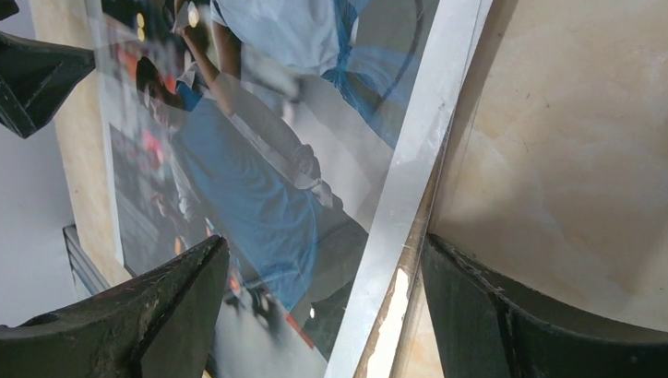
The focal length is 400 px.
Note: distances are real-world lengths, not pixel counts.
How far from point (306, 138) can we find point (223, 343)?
0.198 meters

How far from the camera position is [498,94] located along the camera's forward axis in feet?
0.378

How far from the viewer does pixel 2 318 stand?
585mm

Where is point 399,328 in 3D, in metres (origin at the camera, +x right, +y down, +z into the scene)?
(0.027, 0.059, 0.167)

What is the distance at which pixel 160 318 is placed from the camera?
0.090m

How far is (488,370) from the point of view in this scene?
0.087 m

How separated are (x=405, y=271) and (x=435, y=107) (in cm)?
6.5

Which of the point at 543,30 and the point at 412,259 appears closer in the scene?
the point at 543,30

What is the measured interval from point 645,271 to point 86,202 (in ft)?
1.718

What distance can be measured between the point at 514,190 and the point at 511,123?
0.067 ft

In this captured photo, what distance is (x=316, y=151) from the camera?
0.170m

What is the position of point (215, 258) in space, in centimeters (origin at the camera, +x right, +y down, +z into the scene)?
(-3.9, 2.3, 13.0)

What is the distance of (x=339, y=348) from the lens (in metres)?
0.197

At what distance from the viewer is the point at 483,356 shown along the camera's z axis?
0.090m

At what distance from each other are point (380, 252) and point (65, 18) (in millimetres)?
361

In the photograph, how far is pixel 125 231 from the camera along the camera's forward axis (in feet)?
1.256

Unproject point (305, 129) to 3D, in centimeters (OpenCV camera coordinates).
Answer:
(-1.2, -2.5, 17.1)

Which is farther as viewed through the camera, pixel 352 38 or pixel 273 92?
pixel 273 92

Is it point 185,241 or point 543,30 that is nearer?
point 543,30

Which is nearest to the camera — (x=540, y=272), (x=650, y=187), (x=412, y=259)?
(x=650, y=187)

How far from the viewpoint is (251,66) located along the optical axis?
18.6 centimetres

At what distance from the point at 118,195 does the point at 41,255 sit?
1.107ft

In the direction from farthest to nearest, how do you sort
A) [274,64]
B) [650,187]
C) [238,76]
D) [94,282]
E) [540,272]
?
[94,282] > [238,76] > [274,64] > [540,272] > [650,187]
